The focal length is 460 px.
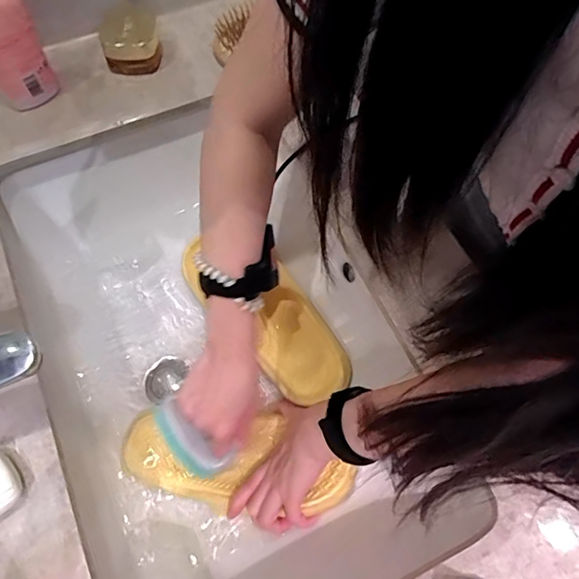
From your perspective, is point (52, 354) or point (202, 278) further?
point (52, 354)

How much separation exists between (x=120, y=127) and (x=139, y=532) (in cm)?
44.8

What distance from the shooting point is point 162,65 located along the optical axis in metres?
0.525

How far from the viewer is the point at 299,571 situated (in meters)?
0.446

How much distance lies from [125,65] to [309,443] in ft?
1.500

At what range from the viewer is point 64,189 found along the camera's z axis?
0.546m

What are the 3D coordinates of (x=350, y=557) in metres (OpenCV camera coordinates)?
(0.056, 0.249, 0.443)

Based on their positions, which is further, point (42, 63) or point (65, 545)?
point (42, 63)

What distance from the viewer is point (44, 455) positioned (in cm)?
36.9

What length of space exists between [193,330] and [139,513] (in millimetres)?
212

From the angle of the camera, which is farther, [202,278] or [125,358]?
[125,358]

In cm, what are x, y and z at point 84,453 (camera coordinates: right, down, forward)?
(-22.9, 18.1, 50.7)

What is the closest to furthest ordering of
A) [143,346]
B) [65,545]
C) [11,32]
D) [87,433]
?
[65,545] → [11,32] → [87,433] → [143,346]

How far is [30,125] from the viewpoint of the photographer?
49.4 centimetres

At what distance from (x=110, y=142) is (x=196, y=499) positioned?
42.1 cm

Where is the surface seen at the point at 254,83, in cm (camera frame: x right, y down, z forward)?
(-2.6, -15.0, 32.7)

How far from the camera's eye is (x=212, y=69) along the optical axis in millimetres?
539

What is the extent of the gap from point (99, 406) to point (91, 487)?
87 millimetres

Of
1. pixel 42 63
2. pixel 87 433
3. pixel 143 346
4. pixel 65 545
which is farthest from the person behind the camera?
pixel 143 346

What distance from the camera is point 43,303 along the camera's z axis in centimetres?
55.4

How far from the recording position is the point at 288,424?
509 mm

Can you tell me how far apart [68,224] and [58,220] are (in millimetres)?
12

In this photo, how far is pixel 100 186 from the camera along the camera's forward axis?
56.6 centimetres
